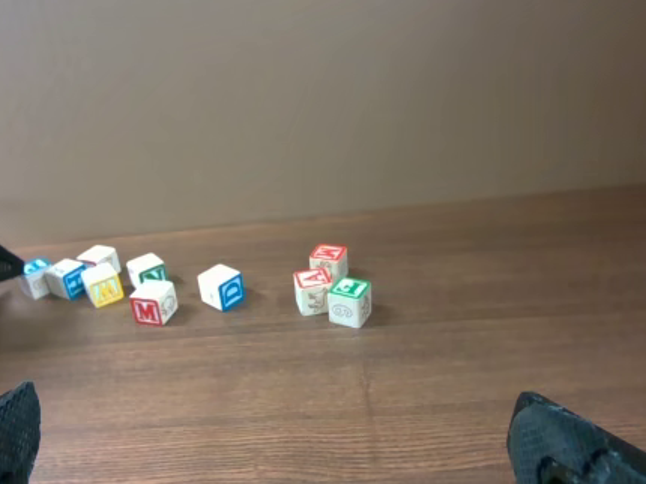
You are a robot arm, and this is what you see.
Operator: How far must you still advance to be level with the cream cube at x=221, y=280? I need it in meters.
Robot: 0.326 meters more.
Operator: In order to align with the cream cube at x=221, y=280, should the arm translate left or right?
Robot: Left, I think.
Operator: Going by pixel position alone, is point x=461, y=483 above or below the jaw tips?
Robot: In the 2D image, point x=461, y=483 is below the jaw tips.
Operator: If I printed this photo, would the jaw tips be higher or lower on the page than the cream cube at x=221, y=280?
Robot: In the photo, the jaw tips appear lower than the cream cube at x=221, y=280.
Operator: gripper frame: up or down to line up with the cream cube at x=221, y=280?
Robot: Go down.
